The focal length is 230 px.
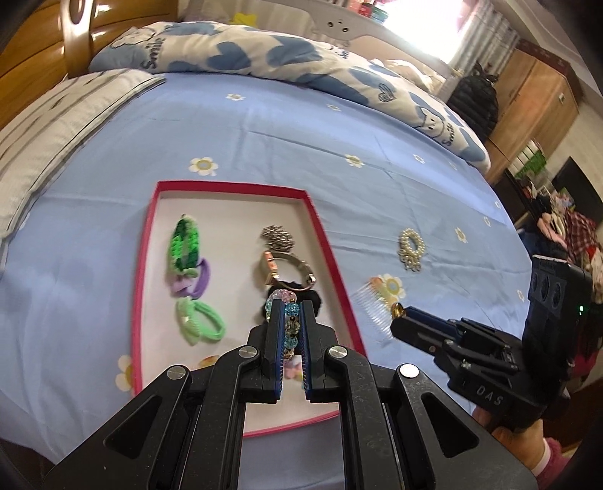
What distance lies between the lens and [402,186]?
0.486 m

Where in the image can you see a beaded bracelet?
(281,295)

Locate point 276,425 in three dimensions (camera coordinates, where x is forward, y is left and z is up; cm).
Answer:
(16.6, 1.3, -16.0)

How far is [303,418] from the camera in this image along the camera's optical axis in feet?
0.578

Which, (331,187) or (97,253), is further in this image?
(331,187)

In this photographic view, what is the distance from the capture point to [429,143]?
2.595ft

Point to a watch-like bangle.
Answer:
[288, 269]

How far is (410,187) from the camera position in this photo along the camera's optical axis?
0.497 meters

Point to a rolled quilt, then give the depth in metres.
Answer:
[263,57], 0.577 metres

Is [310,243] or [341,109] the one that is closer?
[310,243]

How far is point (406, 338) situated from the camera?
151 millimetres

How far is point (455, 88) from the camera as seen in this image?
109.0cm

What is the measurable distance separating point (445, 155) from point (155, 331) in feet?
3.733

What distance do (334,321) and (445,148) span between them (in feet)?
3.477

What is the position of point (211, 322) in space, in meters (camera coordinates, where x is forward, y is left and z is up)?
(0.207, 0.076, -0.071)

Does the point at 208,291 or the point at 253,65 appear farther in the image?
the point at 253,65

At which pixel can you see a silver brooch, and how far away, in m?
(277, 237), 0.287 m

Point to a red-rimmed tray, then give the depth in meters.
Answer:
[325, 241], 0.286 meters

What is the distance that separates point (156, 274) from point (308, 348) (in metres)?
0.199

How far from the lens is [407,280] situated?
12.80 inches

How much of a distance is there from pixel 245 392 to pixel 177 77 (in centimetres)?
80.6

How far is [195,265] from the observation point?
215 mm
